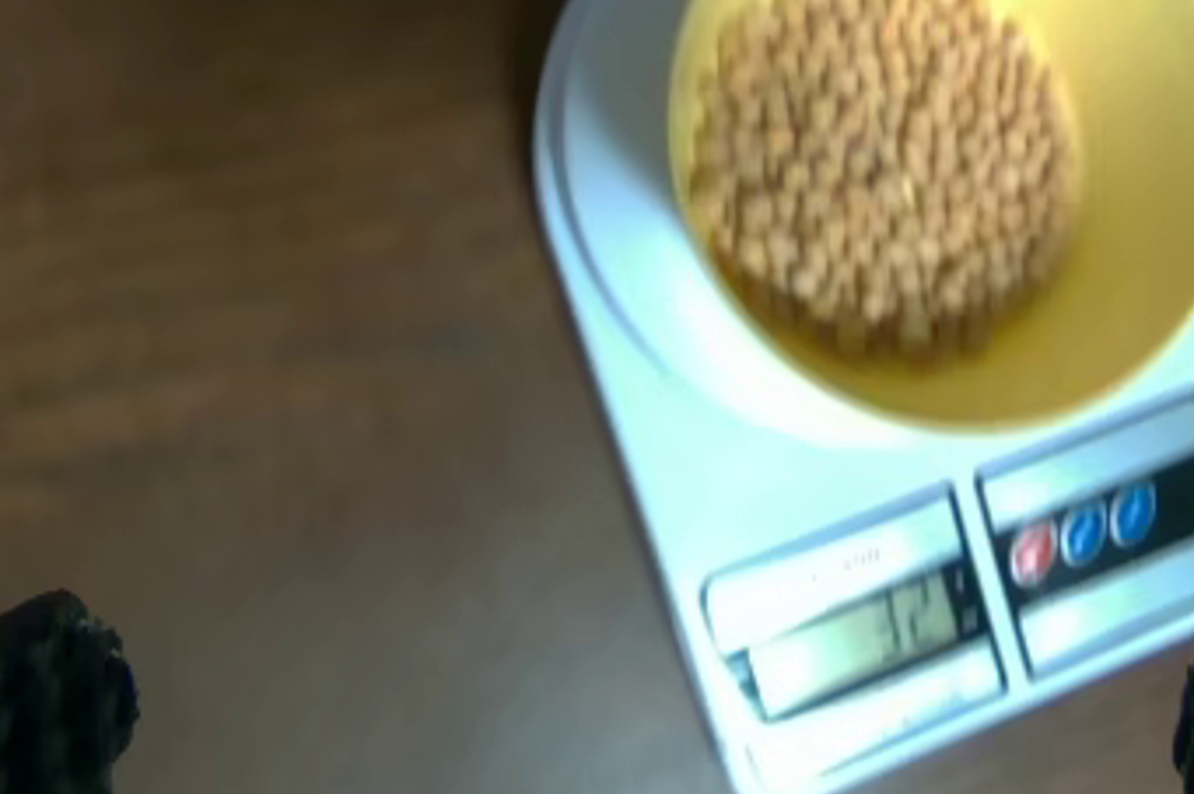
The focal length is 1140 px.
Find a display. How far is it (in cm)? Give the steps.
Pixel: (880, 634)
Opposite edges: (757, 685), (950, 603)
Size in pixels = sqrt((950 - 757)^2 + (685 - 603)^2) = 210 px
Actual size ≈ 5.2 cm
Depth = focal length * actual size / size in pixels = 1140 * 5.2 / 210 = 28.2 cm
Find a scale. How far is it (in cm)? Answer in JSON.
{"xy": [919, 575], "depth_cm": 28.0}
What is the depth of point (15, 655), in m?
0.083
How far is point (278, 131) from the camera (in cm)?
27.8
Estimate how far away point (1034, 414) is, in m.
0.224
